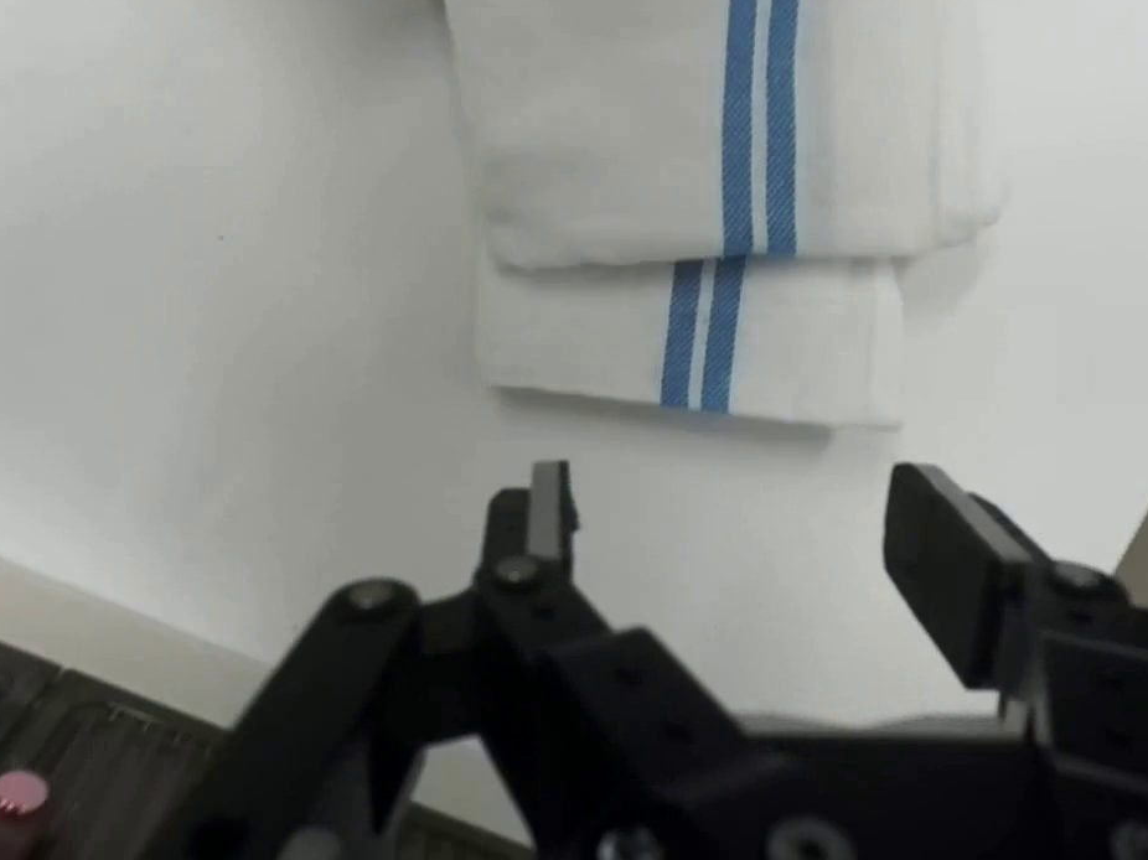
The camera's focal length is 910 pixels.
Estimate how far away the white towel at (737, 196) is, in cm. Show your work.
Actual size: about 18.0 cm
Edges: (475, 196), (999, 196)
Apparent size = 999 - 475 = 524 px
Distance from the camera = focal length * actual size / apparent size = 910 * 18.0 / 524 = 31.3 cm
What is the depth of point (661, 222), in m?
0.303
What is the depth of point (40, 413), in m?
0.357
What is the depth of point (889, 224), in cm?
30.4
